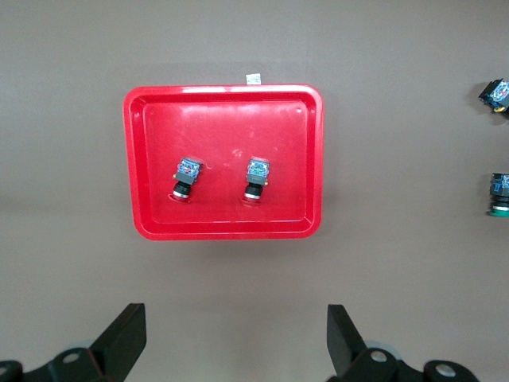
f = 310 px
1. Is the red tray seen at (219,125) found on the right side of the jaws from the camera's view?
Nope.
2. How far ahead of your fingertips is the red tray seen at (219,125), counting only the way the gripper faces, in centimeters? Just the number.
38.7
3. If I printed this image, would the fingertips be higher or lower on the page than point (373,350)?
Higher.
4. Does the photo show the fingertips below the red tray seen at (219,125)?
Yep.
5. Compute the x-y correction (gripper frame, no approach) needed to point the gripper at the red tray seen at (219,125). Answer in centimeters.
left 5.5, up 14.9
